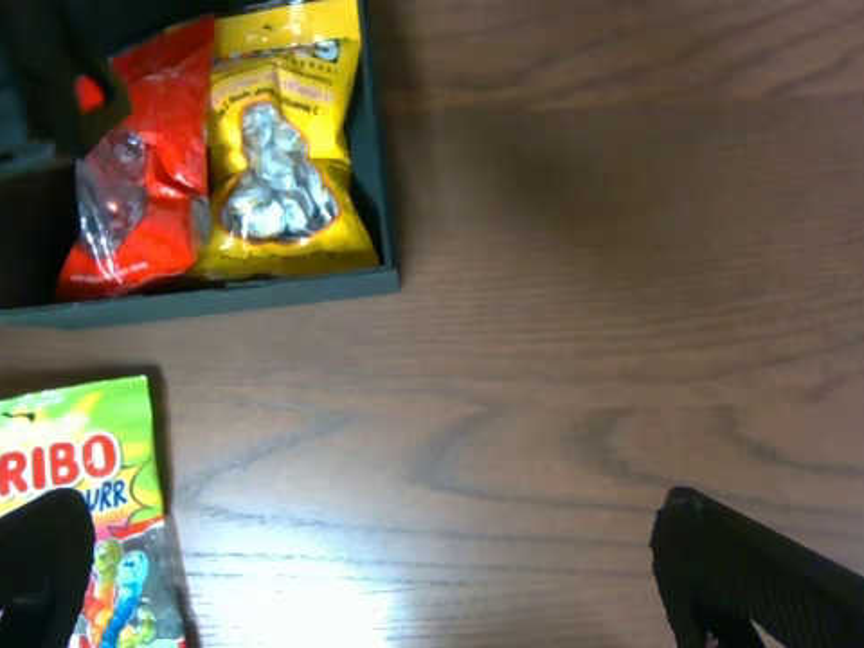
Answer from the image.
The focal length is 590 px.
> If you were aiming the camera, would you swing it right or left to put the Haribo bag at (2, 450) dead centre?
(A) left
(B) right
(A) left
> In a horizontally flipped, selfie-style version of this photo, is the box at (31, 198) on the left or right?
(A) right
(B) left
(A) right
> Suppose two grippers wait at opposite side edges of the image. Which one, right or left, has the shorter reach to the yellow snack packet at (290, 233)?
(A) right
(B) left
(B) left
